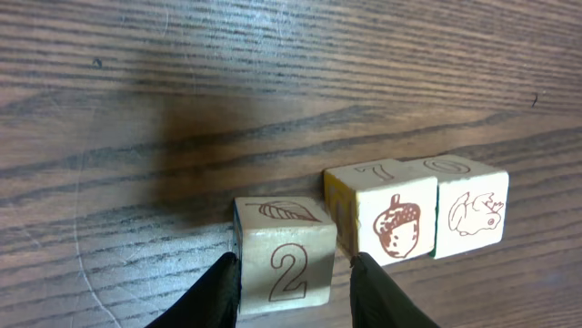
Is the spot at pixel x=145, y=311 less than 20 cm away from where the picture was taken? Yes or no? yes
